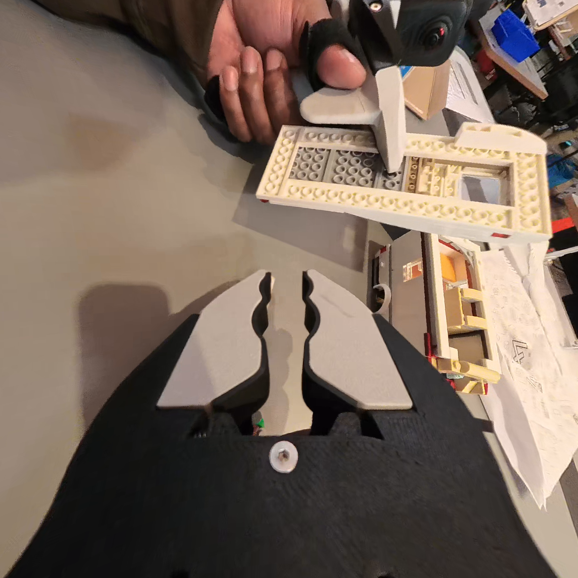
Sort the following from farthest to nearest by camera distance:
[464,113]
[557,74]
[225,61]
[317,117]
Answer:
[557,74] → [464,113] → [225,61] → [317,117]

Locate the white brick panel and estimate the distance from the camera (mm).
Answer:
[406,188], 147 mm

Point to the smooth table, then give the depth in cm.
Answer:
[94,188], 16.6 cm

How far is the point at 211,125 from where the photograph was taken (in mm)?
221

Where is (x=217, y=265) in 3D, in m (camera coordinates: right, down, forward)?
(-0.055, -0.018, 0.187)

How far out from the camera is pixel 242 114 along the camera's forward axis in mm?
185

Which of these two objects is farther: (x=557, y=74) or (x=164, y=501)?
(x=557, y=74)

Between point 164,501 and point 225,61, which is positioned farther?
point 225,61

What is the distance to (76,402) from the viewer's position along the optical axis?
13.1 centimetres

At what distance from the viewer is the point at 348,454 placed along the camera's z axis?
0.050 m

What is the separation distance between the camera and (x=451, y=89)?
1.594 feet

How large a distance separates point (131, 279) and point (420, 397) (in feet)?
0.562

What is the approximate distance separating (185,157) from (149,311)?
0.430 feet

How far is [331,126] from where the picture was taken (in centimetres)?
18.4

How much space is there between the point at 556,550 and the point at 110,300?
465mm

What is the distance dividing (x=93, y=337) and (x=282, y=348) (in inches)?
4.73

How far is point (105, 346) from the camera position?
14.3 cm

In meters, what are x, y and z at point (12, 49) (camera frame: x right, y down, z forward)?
(-0.194, -0.168, 0.170)

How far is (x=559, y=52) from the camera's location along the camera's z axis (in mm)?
3088
